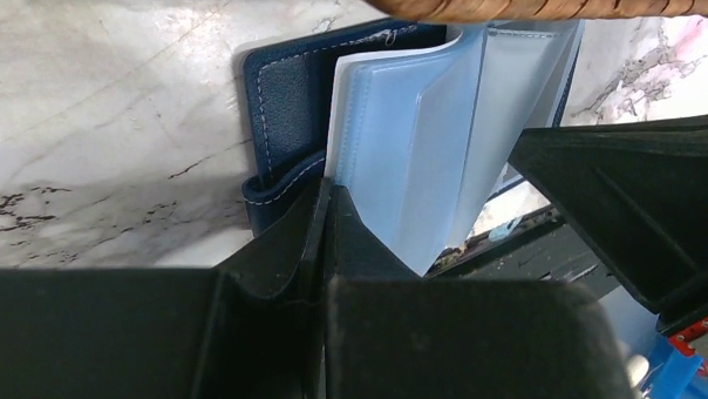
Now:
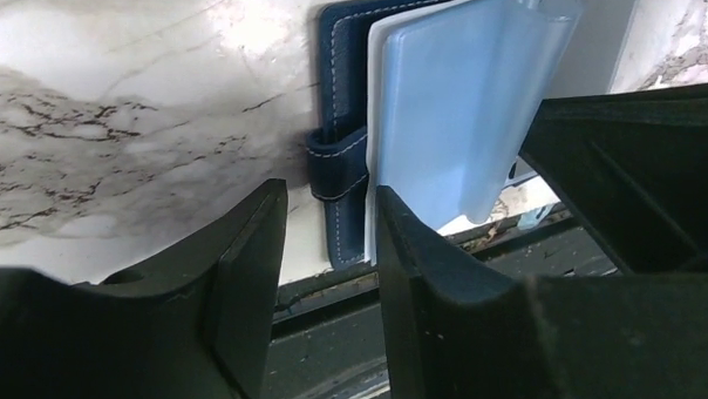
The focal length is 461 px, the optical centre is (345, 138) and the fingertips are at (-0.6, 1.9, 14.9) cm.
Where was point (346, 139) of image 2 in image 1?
[284, 178]
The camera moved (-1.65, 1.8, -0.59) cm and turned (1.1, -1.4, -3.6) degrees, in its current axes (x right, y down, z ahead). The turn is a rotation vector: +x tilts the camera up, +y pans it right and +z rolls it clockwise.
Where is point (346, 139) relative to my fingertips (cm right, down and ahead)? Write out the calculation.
In image 1: (284, 178)
Lens distortion: small
Corrected for the turn = (284, 178) rotated by (-1.1, 1.4, 3.6) degrees = (293, 183)
Parallax in x = 293 - 346 = -53 px
Pixels from centre = 293 - 345 = -52 px
Depth = (focal length * move right - pixels from centre * move ahead) / parallax = (461 * (-1.65) - (-52) * (-0.59)) / (-53) = (-760.65 - 30.68) / (-53) = -791.33 / (-53) = 14.9 cm
Right of the camera = (x - centre x) * depth / focal length = (346 - 345) * 14.9 / 461 = 0.0 cm
Down from the camera = (y - centre y) * depth / focal length = (139 - 138) * 14.9 / 461 = 0.0 cm
Offset = (right, down, depth) - fingertips = (0.0, 0.0, 14.9) - (-0.6, 1.9, 14.9) = (0.6, -1.9, 0.0) cm
Between the fingers? maybe
